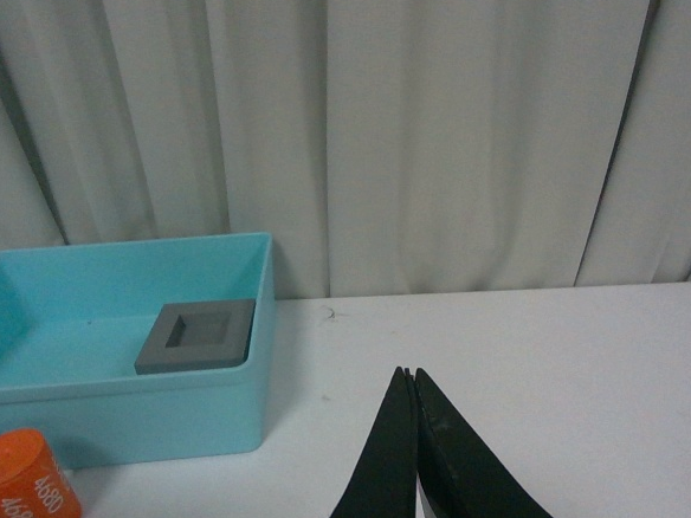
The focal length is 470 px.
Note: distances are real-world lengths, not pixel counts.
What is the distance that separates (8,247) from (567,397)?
2.111 ft

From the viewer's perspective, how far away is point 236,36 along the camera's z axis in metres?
0.444

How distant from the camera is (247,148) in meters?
0.503

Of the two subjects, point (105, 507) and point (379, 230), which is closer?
point (105, 507)

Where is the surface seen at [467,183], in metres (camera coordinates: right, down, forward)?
(0.137, -0.084, 0.529)

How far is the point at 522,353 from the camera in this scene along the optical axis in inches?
19.98

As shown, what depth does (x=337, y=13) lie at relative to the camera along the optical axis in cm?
42.7

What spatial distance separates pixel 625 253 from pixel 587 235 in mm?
65

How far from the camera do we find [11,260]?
0.543 m

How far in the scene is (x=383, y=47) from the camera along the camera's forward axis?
445 mm

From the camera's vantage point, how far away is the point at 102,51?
18.21 inches

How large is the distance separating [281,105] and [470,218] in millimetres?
248

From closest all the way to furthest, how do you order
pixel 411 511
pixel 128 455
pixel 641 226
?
pixel 411 511 → pixel 128 455 → pixel 641 226

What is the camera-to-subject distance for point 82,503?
367mm

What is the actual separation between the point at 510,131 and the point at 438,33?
128 mm

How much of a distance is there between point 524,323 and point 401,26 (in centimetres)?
35.3

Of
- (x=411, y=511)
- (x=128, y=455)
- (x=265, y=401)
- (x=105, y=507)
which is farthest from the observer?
(x=265, y=401)

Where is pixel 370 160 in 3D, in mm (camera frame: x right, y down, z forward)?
(27, -105, 504)

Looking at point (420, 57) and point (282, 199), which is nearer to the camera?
point (420, 57)

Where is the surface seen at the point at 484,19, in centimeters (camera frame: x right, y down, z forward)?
(13.0, -22.5, 44.3)

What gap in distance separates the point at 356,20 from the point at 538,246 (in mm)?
335

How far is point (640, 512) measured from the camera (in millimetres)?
345
